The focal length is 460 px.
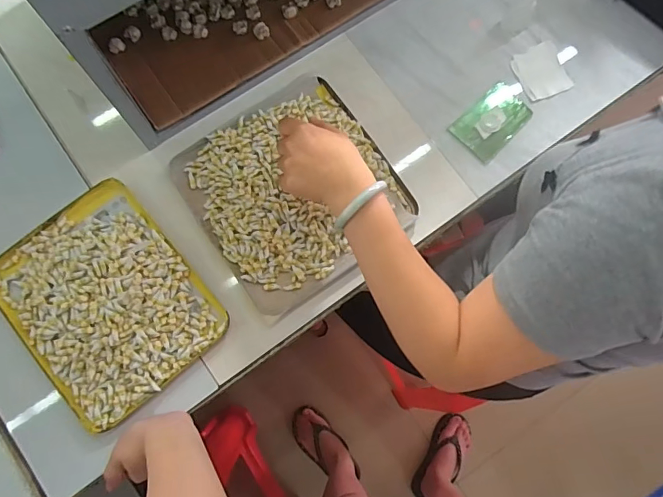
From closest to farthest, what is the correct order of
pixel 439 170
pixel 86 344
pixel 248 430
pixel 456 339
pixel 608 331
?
pixel 608 331
pixel 456 339
pixel 86 344
pixel 439 170
pixel 248 430

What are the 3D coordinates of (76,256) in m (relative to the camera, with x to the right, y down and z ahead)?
(-0.300, 0.009, 0.525)

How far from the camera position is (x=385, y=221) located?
44.1 centimetres

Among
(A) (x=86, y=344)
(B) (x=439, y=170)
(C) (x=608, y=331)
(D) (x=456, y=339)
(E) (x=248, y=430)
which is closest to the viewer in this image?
(C) (x=608, y=331)

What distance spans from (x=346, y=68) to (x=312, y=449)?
3.128 feet

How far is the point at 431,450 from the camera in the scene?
1217mm

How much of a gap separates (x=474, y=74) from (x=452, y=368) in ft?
1.322

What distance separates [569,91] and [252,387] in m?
0.982

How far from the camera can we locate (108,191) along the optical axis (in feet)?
1.861

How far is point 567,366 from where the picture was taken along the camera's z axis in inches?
22.33

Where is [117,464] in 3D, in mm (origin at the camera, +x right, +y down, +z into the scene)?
(-234, 235, 488)

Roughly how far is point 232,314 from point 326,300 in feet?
0.378

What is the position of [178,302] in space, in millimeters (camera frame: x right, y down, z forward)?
(-181, 64, 531)

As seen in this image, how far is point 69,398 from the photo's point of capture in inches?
19.98

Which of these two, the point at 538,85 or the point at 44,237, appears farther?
the point at 538,85

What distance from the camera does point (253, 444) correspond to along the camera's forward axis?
1121mm

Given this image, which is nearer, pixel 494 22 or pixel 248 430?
pixel 494 22

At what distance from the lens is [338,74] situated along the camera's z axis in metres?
0.614

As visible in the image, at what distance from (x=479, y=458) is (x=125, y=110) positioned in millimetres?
1235

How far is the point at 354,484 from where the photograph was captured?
102.7 cm

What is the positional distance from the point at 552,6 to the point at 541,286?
488 millimetres

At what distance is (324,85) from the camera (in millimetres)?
607

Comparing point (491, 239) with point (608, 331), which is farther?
point (491, 239)
